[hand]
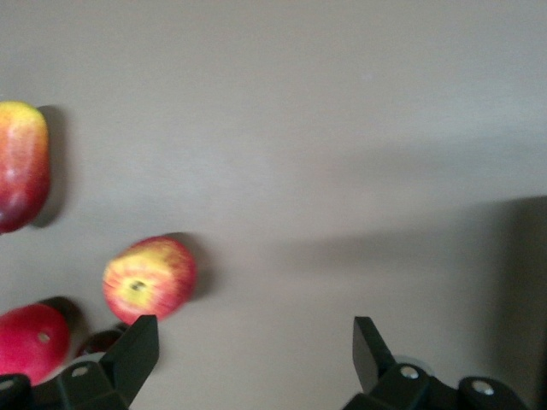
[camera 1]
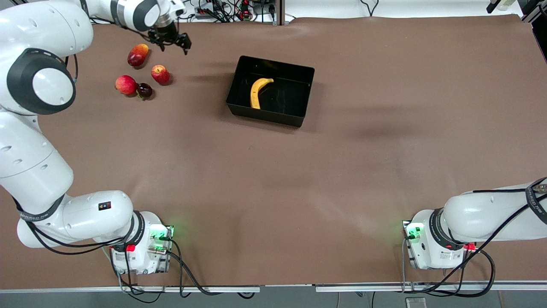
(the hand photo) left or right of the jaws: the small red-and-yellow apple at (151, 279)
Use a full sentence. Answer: With the gripper as reference, the small red-and-yellow apple at (151, 279) sits to the left.
